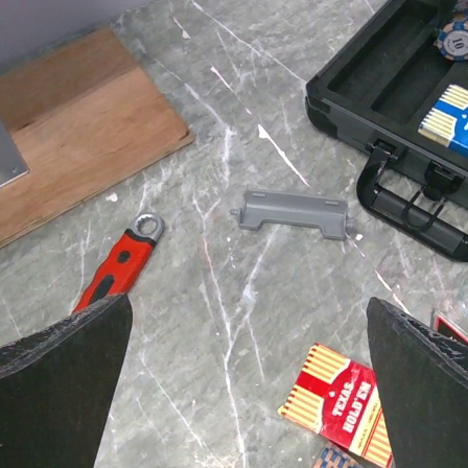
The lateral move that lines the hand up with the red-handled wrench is 131mm left.
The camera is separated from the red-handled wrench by 423mm.
